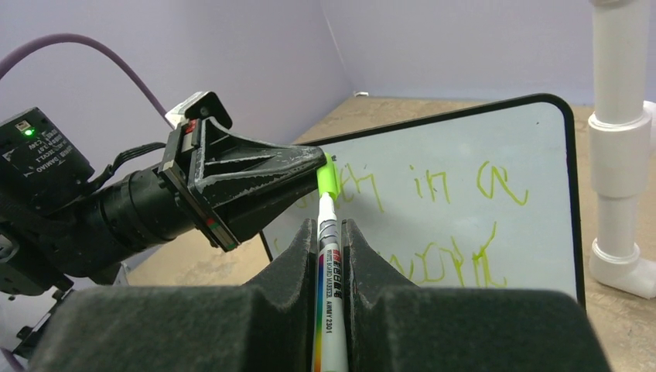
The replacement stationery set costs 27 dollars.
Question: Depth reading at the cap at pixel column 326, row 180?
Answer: Approximately 205 mm.

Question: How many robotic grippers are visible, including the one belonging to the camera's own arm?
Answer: There are two robotic grippers visible.

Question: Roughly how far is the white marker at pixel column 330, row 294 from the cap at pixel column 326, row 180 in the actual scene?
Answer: Approximately 111 mm.

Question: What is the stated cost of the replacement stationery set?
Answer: 27 dollars

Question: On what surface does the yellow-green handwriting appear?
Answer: The handwriting is on the black-framed whiteboard.

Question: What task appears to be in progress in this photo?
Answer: Capping or uncapping a marker

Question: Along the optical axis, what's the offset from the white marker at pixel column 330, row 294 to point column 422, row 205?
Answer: Approximately 189 mm.

